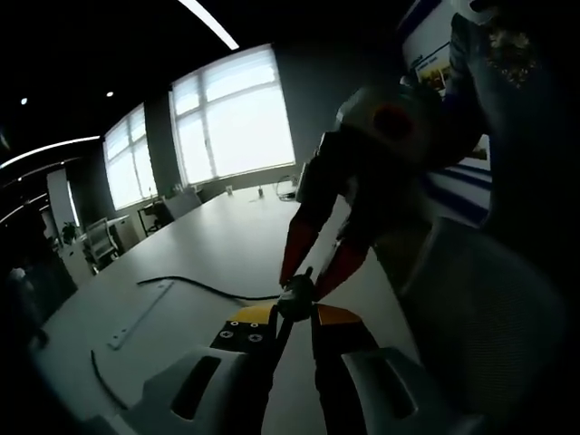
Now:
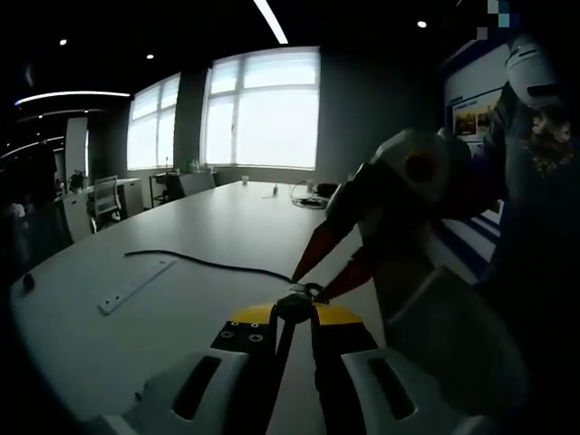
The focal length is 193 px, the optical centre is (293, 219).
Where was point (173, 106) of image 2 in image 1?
[144, 136]
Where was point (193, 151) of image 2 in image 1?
[174, 175]
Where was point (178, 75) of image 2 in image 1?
[141, 106]
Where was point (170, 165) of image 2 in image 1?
[155, 194]
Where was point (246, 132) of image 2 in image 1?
[220, 144]
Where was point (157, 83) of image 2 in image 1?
[123, 119]
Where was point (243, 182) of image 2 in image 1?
[228, 192]
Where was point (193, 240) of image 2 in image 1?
[188, 258]
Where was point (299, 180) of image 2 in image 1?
[281, 177]
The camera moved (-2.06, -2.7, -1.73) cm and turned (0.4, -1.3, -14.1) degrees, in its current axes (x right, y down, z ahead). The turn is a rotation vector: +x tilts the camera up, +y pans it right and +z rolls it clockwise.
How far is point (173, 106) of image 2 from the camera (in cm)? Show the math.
In image 1: (144, 136)
Lens distortion: too large to triangulate
Depth ≈ 275.5 cm
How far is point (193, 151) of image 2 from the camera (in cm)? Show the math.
In image 1: (174, 175)
Lens distortion: too large to triangulate
Depth ≈ 282.7 cm
